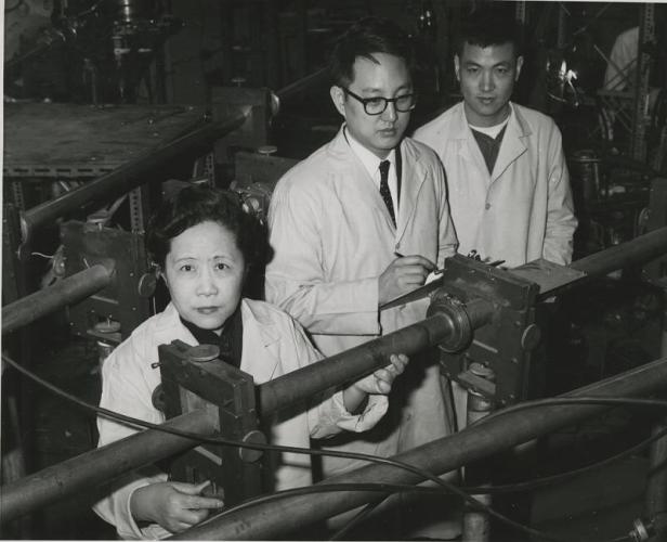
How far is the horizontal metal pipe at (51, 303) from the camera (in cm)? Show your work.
Edge pixels: (2, 322), (114, 269)
Actual span ~ 33.2 cm
Span in pixels = sqrt((114 - 2)**2 + (322 - 269)**2) = 124 px
Focal length ~ 730 px
Depth = focal length * actual span / span in pixels = 730 * 33.2 / 124 = 195.5 cm
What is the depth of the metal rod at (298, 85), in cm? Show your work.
Edge pixels: (277, 97), (330, 71)
Actual span ~ 32.9 cm
Span in pixels = sqrt((330 - 277)**2 + (97 - 71)**2) = 59 px
Depth = focal length * actual span / span in pixels = 730 * 32.9 / 59 = 407.1 cm
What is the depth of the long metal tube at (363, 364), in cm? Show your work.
Edge pixels: (259, 403), (450, 326)
Actual span ~ 37.6 cm
Span in pixels = sqrt((450 - 259)**2 + (403 - 326)**2) = 206 px
Depth = focal length * actual span / span in pixels = 730 * 37.6 / 206 = 133.2 cm
